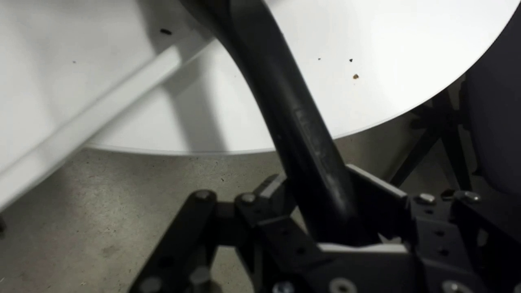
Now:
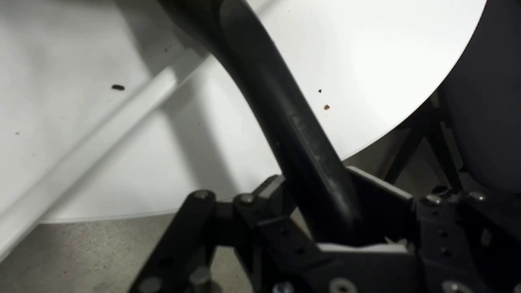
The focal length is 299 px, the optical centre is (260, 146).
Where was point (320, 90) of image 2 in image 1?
[351, 59]
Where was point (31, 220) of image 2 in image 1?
[87, 135]
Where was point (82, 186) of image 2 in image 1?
[126, 119]
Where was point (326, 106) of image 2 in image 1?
[355, 76]
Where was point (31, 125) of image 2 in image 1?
[87, 57]
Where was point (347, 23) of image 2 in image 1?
out of view
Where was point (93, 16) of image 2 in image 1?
out of view
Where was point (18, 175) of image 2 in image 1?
[72, 101]
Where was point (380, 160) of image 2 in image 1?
[392, 158]
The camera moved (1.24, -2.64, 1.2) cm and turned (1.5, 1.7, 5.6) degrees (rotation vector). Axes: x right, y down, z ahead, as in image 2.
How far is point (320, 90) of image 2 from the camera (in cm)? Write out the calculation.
Match in image 1: (351, 59)
Lens distortion: small
Without the rotation = (351, 59) rotated by (-1.5, -1.7, -5.6) degrees = (332, 60)
Parallax in y = 60 − 90 = -30 px
Pixels from centre = 60 − 146 = -86 px
Depth = (focal length × move down − pixels from centre × move ahead) / parallax = (299 × (-2.64) − (-86) × 1.2) / (-30) = (-789.36 − (-103.2)) / (-30) = -686.16 / (-30) = 22.9 cm
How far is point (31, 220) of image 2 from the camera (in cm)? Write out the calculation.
Match in image 1: (87, 135)
Lens distortion: small
Without the rotation = (87, 135) rotated by (-1.5, -1.7, -5.6) degrees = (75, 160)
Parallax in y = 160 − 220 = -60 px
Pixels from centre = 160 − 146 = 14 px
Depth = (focal length × move down − pixels from centre × move ahead) / parallax = (299 × (-2.64) − 14 × 1.2) / (-60) = (-789.36 − 16.8) / (-60) = -806.16 / (-60) = 13.4 cm
